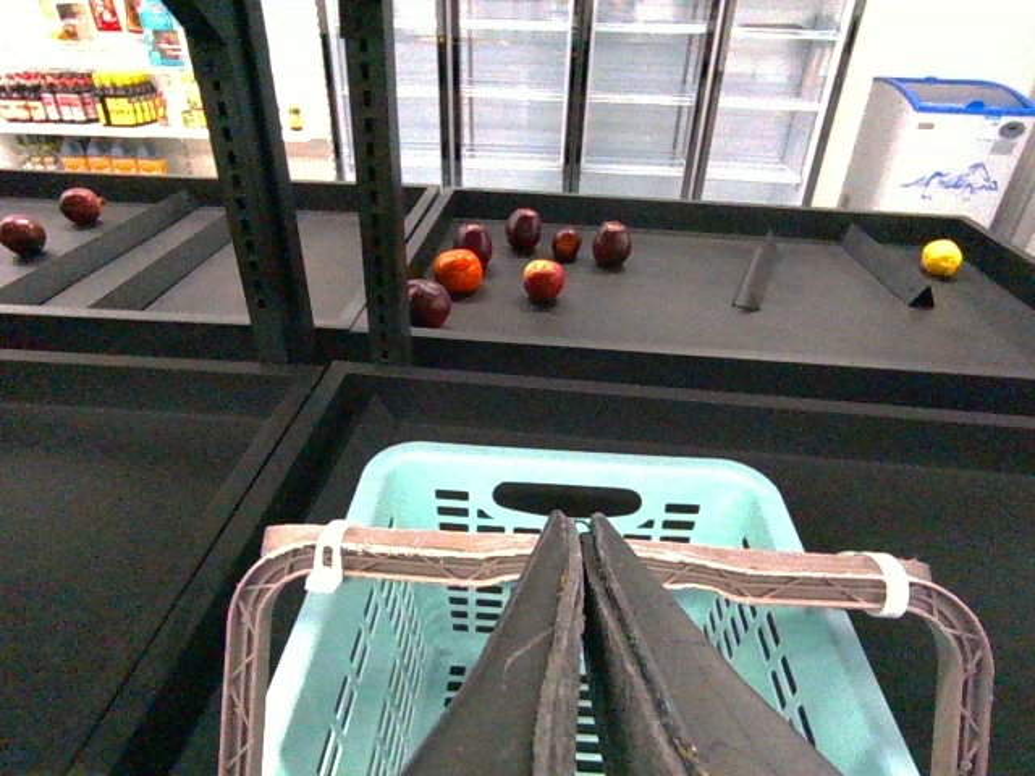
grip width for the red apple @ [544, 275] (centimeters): 7
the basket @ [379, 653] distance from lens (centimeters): 40
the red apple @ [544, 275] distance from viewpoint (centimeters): 117
